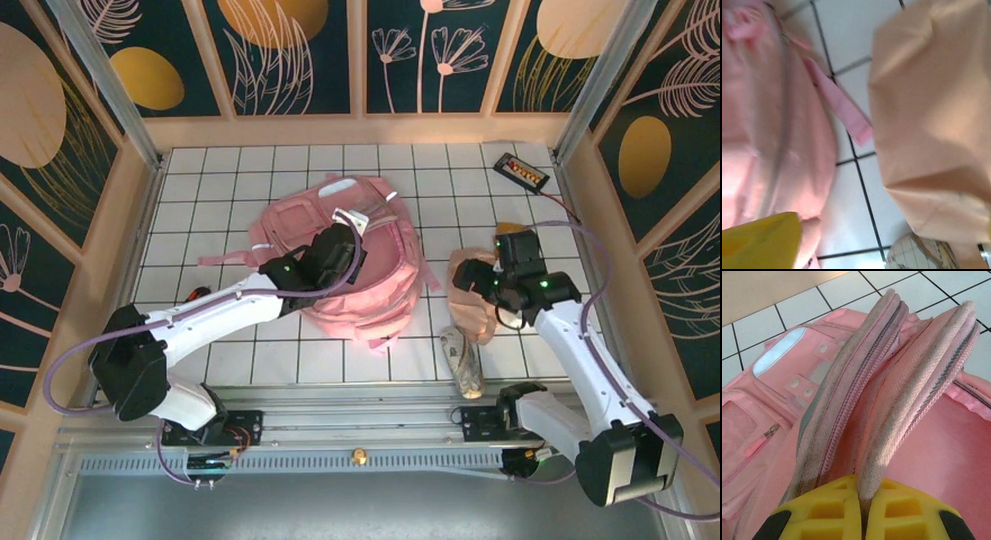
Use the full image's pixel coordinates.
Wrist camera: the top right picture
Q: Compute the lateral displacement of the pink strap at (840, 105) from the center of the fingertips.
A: left: 5.7 cm
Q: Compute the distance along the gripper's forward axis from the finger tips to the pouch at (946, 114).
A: 10.7 cm
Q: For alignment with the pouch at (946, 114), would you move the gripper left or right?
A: right
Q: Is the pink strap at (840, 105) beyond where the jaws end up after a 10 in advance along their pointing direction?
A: no
